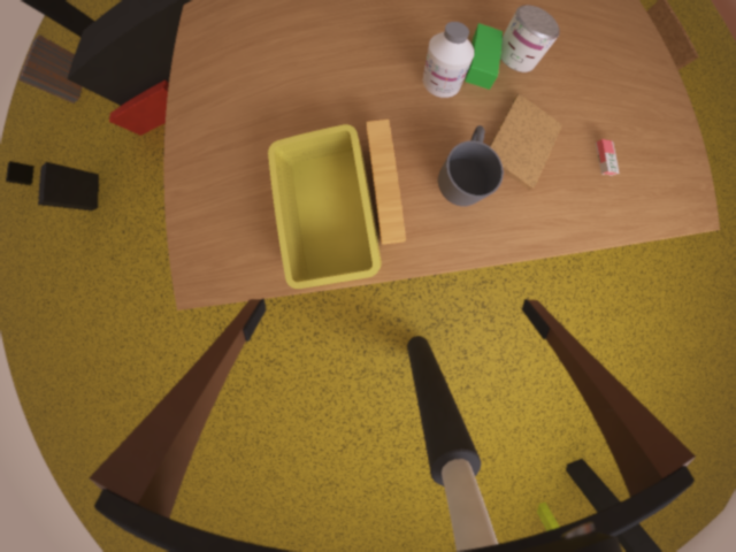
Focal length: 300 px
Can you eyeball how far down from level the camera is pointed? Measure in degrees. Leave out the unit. 85
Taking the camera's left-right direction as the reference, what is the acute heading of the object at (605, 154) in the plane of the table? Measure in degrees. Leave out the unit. 86
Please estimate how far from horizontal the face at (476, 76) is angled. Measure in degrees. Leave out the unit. 90
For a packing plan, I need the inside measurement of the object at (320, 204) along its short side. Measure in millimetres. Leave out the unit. 99
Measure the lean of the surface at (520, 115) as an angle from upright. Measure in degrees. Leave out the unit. 90
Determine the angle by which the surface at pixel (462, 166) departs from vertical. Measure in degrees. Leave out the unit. 89
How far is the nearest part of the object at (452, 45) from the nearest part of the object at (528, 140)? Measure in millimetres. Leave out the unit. 85
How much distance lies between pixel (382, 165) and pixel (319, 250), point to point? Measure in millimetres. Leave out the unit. 151
